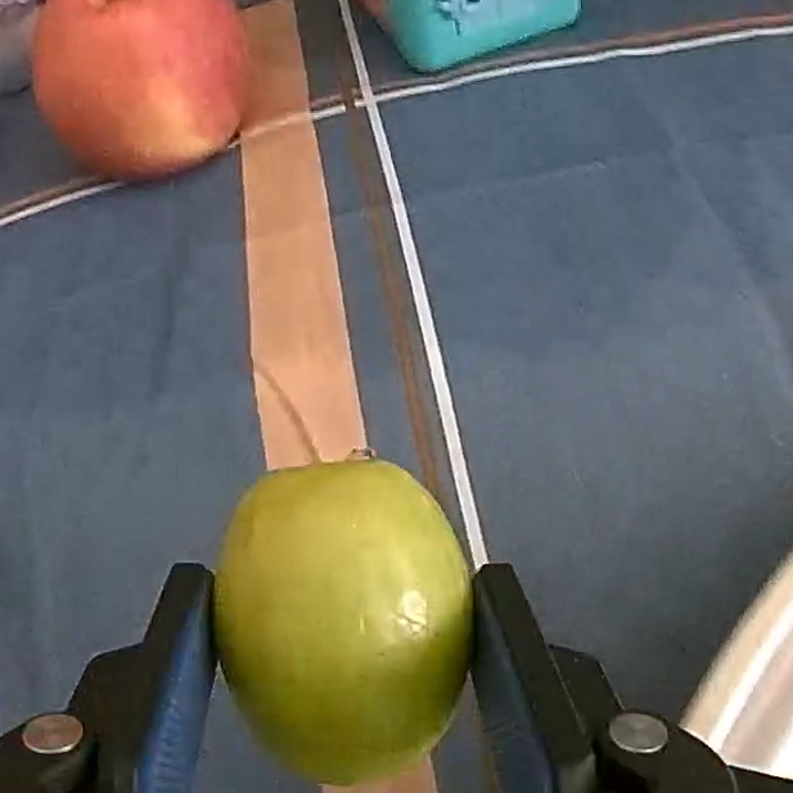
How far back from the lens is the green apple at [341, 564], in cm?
about 10.1cm
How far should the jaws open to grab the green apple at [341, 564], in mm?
about 35mm
